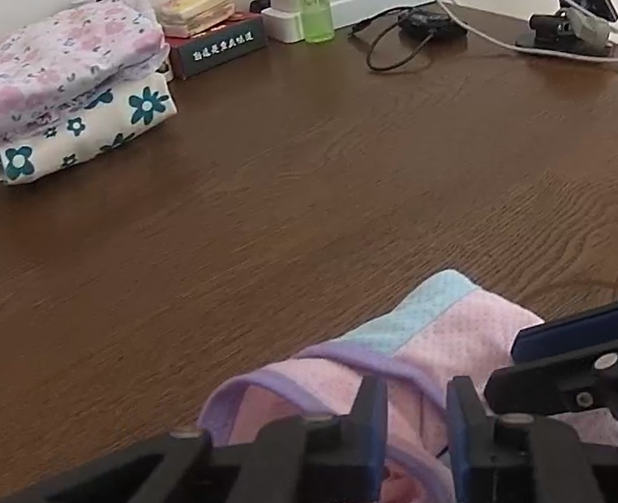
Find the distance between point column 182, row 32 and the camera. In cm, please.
Maybe 60.2cm.
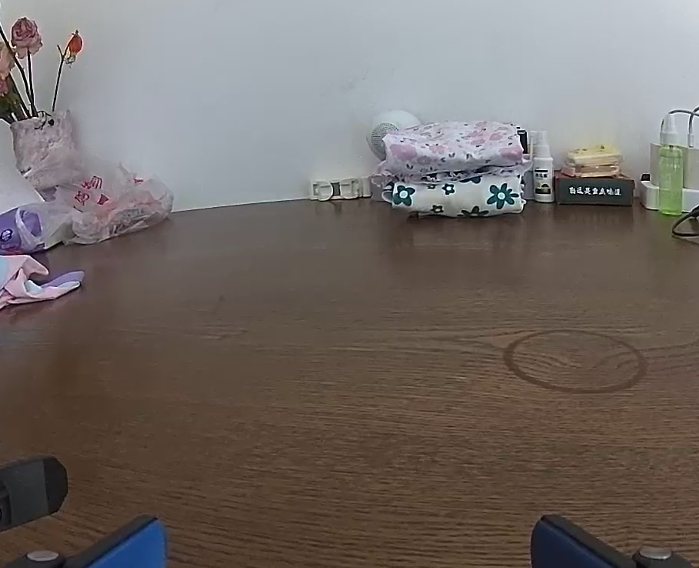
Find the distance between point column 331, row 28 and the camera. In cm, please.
Maybe 85.0cm.
